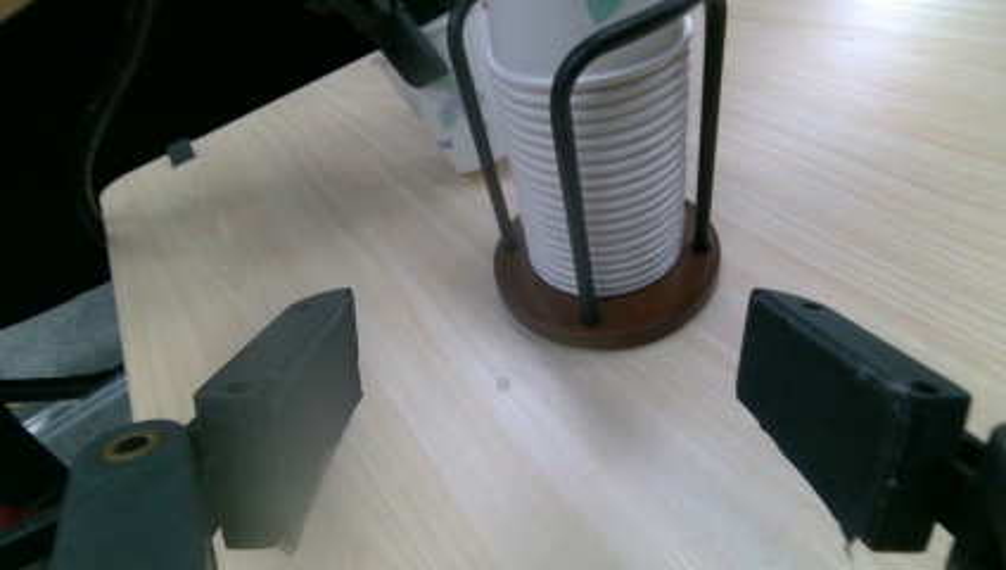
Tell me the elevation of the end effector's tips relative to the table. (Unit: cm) 9.8 centimetres
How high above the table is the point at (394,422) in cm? 0.0 centimetres
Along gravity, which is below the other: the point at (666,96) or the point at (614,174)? the point at (614,174)
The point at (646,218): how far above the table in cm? 4.9 centimetres
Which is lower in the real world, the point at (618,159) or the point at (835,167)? the point at (835,167)
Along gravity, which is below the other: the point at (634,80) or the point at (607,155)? the point at (607,155)
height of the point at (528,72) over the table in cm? 11.2 centimetres
